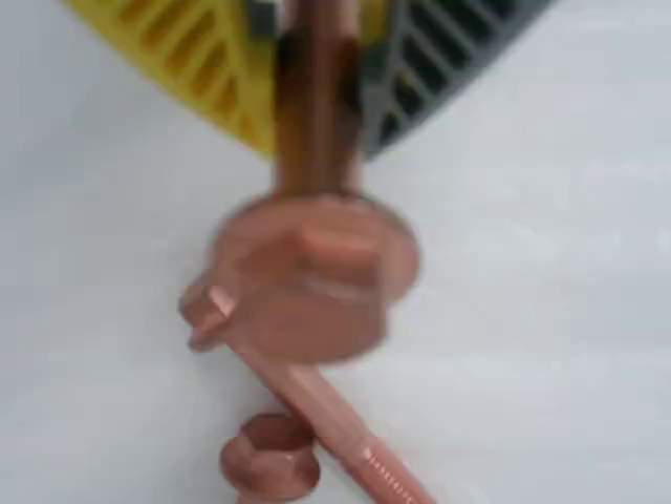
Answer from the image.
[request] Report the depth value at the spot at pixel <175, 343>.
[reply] 19.8 cm
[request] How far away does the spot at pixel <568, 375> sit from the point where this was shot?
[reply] 18.5 cm
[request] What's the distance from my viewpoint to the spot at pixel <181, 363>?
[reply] 19.6 cm
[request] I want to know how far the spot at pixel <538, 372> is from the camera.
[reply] 18.7 cm
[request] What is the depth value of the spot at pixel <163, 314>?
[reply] 20.3 cm
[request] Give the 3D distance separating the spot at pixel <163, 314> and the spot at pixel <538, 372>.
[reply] 15.4 cm
